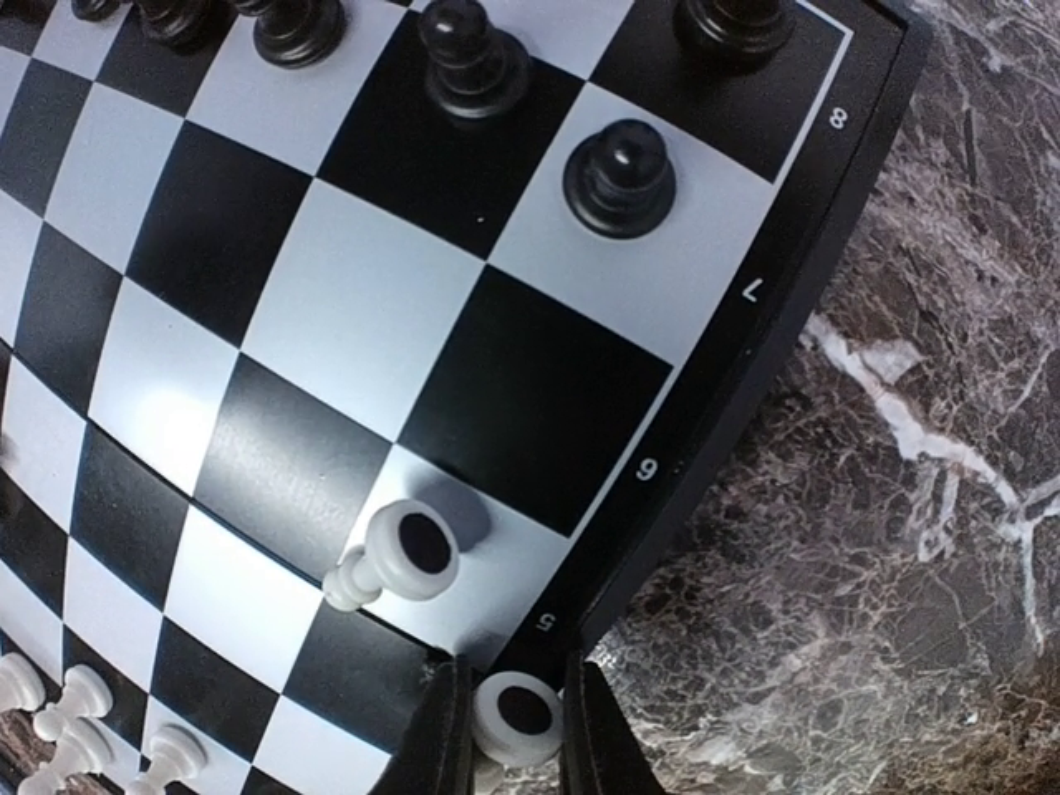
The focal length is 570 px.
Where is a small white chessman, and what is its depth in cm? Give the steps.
Position in the image: (406, 558)
Opposite edges: (382, 509), (394, 593)
Size in pixels = sqrt((394 - 382)^2 + (593 - 509)^2) = 85 px
Actual size: about 1.3 cm
Distance = focal length * actual size / size in pixels = 570 * 1.3 / 85 = 8.7 cm
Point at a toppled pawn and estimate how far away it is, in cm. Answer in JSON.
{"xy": [86, 696], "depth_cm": 10.6}
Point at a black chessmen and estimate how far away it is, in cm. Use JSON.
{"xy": [481, 65], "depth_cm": 6.3}
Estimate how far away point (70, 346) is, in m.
0.093
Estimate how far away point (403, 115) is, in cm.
7.8
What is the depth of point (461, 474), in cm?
8.8
